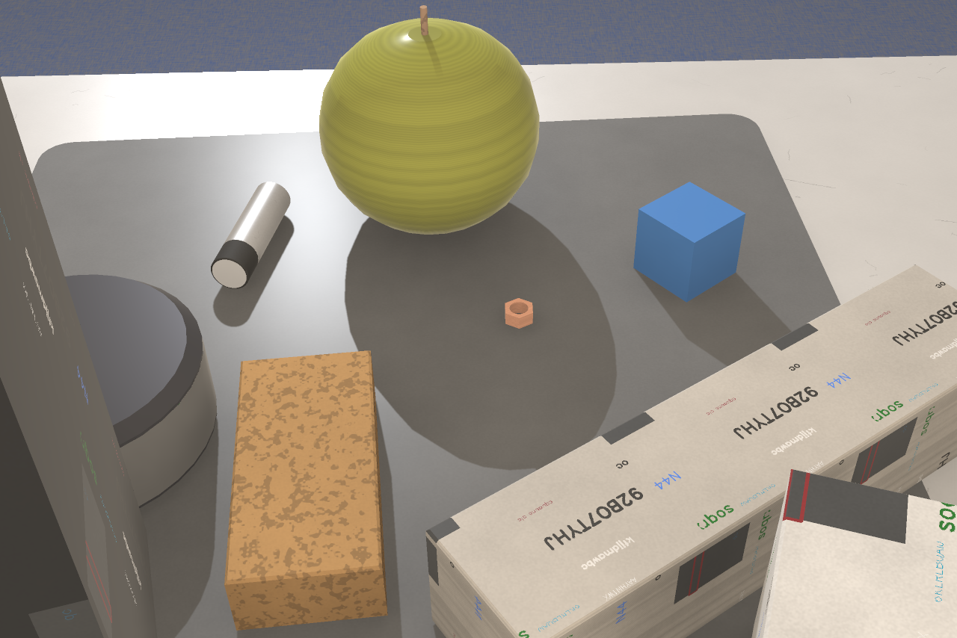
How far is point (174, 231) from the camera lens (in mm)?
448

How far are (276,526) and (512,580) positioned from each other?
0.237ft

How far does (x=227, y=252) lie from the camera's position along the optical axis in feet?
1.36

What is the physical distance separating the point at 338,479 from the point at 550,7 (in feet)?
6.00

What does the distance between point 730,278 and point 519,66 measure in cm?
10.9

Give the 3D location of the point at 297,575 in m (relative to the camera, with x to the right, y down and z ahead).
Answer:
(-0.047, 0.066, 0.296)

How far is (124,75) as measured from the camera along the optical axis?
0.55m

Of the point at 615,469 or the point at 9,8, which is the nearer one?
the point at 615,469

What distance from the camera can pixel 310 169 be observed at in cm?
48.0

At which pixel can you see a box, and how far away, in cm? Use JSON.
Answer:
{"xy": [306, 494], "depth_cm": 31.7}

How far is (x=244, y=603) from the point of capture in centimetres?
30.1

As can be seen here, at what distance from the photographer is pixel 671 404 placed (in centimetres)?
31.6

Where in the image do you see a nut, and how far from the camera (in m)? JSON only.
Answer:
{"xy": [519, 308], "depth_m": 0.406}

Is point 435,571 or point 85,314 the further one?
point 85,314

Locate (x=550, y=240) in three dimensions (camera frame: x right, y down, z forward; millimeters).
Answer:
(28, -30, 440)

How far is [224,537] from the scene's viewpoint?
0.33 metres

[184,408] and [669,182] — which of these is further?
[669,182]

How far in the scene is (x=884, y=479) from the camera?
0.33 metres

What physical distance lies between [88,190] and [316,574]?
0.794 ft
